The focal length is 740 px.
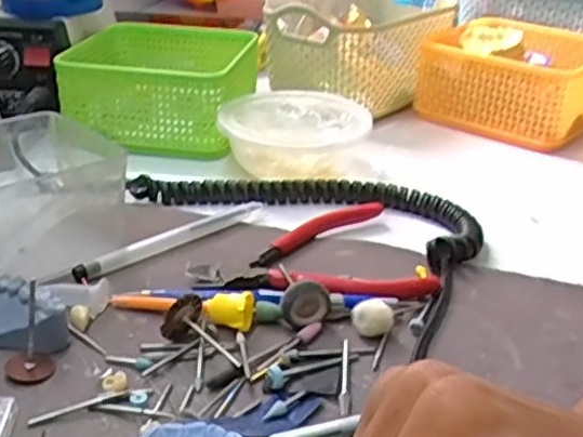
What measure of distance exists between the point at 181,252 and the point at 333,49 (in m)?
0.23

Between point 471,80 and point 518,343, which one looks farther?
point 471,80

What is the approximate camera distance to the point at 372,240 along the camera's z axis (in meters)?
0.45

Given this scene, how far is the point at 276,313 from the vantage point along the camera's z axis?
1.177 feet

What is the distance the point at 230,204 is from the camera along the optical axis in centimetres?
47.3

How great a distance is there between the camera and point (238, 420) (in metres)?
0.30

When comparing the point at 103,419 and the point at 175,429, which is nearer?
the point at 175,429

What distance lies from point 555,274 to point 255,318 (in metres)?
0.38

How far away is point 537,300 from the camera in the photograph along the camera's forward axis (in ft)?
1.29

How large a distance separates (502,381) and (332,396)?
0.08 metres

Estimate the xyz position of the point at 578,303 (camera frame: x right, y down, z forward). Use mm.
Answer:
(148, 44, 390)

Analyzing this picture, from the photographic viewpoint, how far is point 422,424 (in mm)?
159

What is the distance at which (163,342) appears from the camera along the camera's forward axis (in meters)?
0.34

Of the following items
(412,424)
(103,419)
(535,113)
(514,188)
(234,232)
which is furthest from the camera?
(514,188)

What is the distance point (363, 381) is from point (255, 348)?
0.05m

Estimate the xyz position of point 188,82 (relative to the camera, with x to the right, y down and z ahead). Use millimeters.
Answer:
(-71, -94, 511)

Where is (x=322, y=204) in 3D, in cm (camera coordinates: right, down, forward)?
(2.0, -0.9, 48.0)

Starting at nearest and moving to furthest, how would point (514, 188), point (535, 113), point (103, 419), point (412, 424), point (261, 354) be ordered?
point (412, 424), point (103, 419), point (261, 354), point (535, 113), point (514, 188)

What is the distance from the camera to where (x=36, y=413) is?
0.30 meters

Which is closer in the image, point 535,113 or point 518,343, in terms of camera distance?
point 518,343

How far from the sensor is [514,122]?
57.9 cm

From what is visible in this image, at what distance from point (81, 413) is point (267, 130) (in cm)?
24.9

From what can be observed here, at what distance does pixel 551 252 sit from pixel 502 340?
0.31 meters
